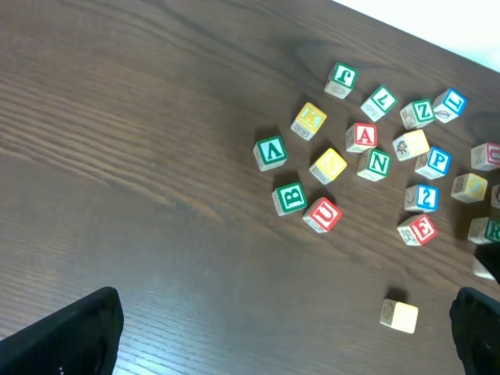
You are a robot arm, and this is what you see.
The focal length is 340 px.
Question: Leave the leftmost of the two items and take the other. Which one gets taken, the blue-lettered block at pixel (432, 165) or the red-bordered cube at pixel (321, 217)?
Answer: The blue-lettered block.

Question: Where would you grab the blue-lettered block at pixel (432, 165), its left or right side, to pull it out toward the nearest side edge of the image?
Answer: Right.

